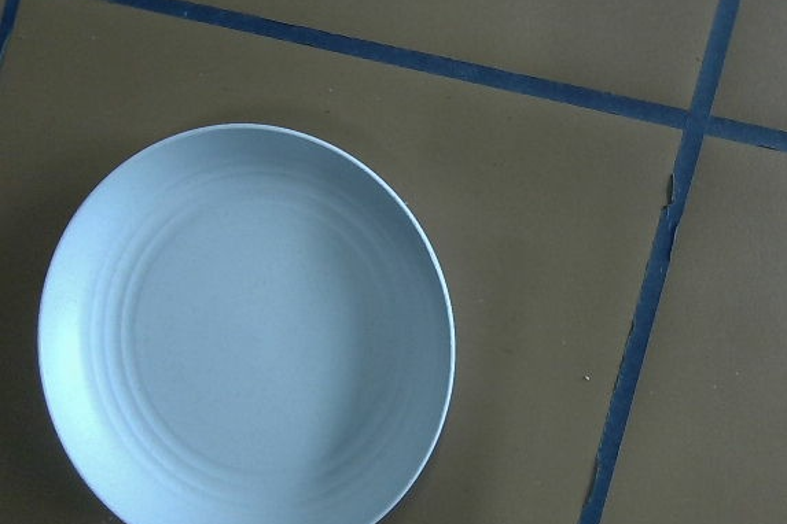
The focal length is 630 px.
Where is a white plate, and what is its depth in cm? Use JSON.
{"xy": [249, 332], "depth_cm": 34.6}
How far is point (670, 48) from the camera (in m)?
0.325
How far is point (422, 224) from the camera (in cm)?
34.3
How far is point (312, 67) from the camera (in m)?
0.351
